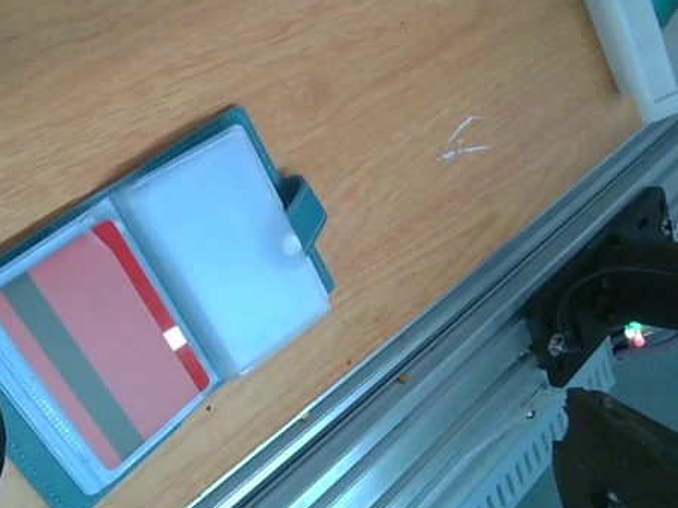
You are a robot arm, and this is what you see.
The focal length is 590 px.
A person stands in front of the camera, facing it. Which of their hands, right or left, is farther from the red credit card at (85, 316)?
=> Left
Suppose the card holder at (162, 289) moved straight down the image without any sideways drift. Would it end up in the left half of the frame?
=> Yes
